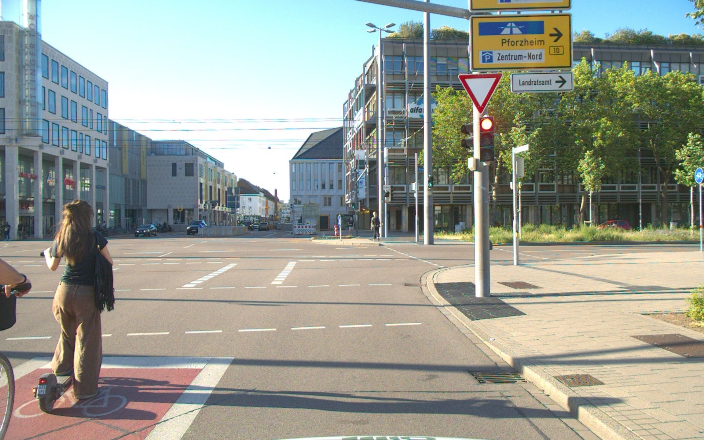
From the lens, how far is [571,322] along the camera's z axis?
8.33 metres

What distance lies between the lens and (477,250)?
2558cm

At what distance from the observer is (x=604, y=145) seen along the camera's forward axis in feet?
178

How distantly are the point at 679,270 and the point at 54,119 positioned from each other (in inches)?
2758

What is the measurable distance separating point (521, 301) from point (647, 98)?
52.7 metres

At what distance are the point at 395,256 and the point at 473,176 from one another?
46.5 m

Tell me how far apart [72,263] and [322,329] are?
3804 mm

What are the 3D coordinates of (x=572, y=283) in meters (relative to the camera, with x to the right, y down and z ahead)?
(4.73, 1.40, 13.01)

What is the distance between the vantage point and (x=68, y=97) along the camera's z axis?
72659mm

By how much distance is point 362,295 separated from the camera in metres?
11.5

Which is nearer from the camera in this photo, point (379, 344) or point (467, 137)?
point (379, 344)

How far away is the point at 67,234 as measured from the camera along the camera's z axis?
488 cm

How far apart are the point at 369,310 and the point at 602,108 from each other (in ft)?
203

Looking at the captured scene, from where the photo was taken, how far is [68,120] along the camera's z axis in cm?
7256

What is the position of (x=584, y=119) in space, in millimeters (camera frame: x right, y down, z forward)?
(26214, -10641, 68383)

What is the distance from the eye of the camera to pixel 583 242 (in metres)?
29.8

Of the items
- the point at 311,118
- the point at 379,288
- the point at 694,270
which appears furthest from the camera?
the point at 311,118

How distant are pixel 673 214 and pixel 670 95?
1904 cm

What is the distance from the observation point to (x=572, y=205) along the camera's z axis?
2856 inches

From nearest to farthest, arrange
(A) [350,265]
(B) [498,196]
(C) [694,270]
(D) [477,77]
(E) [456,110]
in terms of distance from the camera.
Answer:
(D) [477,77], (C) [694,270], (A) [350,265], (E) [456,110], (B) [498,196]

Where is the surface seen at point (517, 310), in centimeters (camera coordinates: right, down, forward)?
(256, 142, 947)

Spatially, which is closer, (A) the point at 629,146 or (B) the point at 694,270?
(B) the point at 694,270
